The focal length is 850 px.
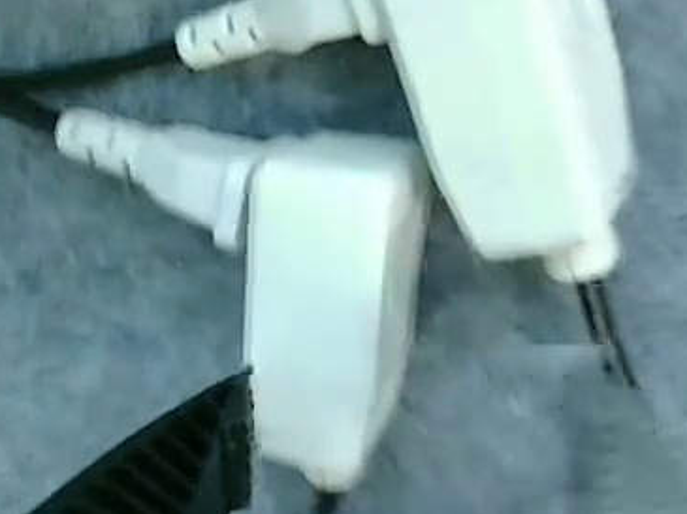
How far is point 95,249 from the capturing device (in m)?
0.152

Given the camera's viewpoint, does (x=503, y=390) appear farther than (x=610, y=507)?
Yes

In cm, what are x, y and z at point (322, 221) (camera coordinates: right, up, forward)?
(-0.3, 0.5, 12.0)

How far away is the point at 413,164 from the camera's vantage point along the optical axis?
124mm

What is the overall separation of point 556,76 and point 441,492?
84mm

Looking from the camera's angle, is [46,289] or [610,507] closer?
[610,507]

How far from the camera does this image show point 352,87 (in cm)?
13.8

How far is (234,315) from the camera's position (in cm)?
15.2

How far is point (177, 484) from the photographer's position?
107mm

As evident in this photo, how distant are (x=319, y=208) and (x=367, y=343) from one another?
2.1 centimetres

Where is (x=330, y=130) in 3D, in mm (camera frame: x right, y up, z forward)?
(-2, 20, 139)

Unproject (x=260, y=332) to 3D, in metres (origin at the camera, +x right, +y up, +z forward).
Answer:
(-0.012, -0.011, 0.127)

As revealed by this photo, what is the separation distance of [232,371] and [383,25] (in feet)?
0.237

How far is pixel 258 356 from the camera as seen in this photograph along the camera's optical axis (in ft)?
0.420

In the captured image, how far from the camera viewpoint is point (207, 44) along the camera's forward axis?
0.132 m

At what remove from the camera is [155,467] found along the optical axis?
0.356ft

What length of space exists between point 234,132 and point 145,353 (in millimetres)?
45

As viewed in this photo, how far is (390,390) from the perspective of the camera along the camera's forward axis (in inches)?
5.34

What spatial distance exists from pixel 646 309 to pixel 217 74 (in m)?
0.080
